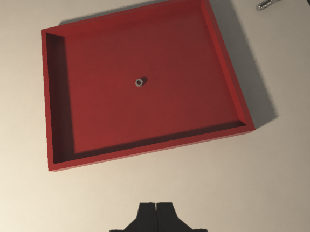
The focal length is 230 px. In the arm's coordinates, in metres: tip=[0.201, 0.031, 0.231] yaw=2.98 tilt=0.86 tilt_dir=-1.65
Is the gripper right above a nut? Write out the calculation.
Nut: at (138, 80)
Where the gripper would land, going straight down: (159, 192)
Gap right in the image: about -0.024 m
Gap up in the image: about 0.152 m
Image right, in the arm's axes = (cos(yaw), sin(yaw)) = (cos(2.98), sin(2.98)) = (-0.987, 0.161)
Image up, in the arm's axes = (-sin(yaw), cos(yaw)) = (-0.161, -0.987)
Move = gap right * image right + gap up * image up = -0.024 * (-0.987, 0.161) + 0.152 * (-0.161, -0.987) = (-0.001, -0.154) m
Goal = tip + move = (0.201, 0.031) + (-0.001, -0.154) = (0.200, -0.123) m
Distance to move = sqrt((-0.001)^2 + (-0.154)^2) = 0.154 m
Lined up (within 0.02 m)? 0.154 >= 0.02, so no
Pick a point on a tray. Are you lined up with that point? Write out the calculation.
Tray: at (125, 111)
Where the gripper would land, going straight down: (159, 192)
Gap right in the image: about -0.043 m
Gap up in the image: about 0.108 m
Image right, in the arm's axes = (cos(yaw), sin(yaw)) = (cos(2.98), sin(2.98)) = (-0.987, 0.161)
Image up, in the arm's axes = (-sin(yaw), cos(yaw)) = (-0.161, -0.987)
Move = gap right * image right + gap up * image up = -0.043 * (-0.987, 0.161) + 0.108 * (-0.161, -0.987) = (0.025, -0.114) m
Goal = tip + move = (0.201, 0.031) + (0.025, -0.114) = (0.226, -0.083) m
Distance to move = sqrt(0.025^2 + (-0.114)^2) = 0.117 m
Lined up (within 0.02 m)? 0.117 >= 0.02, so no
